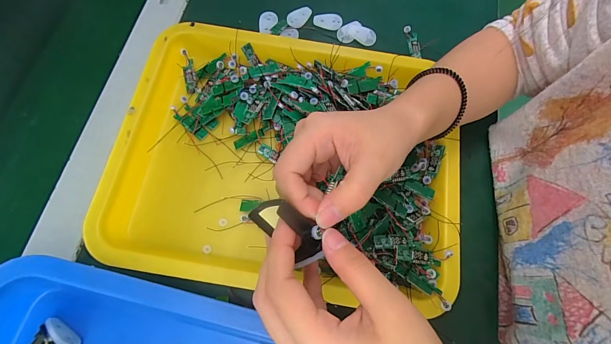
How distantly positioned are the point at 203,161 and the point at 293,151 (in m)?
0.167

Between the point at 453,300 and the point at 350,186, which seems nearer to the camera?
the point at 350,186

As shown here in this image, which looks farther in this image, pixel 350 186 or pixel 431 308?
pixel 431 308

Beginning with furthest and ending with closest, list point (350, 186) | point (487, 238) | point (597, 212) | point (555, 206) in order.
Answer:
point (487, 238) → point (555, 206) → point (597, 212) → point (350, 186)

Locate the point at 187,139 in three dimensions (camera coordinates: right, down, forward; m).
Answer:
(-0.125, -0.034, 0.322)

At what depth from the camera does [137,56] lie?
361mm

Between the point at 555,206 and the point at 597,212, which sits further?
the point at 555,206

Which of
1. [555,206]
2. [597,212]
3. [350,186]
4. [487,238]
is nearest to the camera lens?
[350,186]

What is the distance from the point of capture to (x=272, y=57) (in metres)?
0.346

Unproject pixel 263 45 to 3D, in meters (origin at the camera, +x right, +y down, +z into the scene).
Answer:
(-0.047, -0.141, 0.341)

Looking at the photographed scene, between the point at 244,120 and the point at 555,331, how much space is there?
0.312 metres

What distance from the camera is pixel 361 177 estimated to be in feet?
0.580

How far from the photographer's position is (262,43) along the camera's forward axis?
1.114 feet

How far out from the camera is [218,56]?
352mm

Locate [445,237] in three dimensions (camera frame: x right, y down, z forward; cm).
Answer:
(12.6, 5.9, 27.5)

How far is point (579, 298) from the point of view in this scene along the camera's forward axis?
0.205 m

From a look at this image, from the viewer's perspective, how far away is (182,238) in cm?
29.2

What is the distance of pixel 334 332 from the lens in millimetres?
144

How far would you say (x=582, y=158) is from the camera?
8.48 inches

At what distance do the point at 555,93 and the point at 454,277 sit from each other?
172 millimetres

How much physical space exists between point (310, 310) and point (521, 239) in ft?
0.702

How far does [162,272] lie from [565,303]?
12.08 inches

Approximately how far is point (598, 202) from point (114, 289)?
0.359 metres
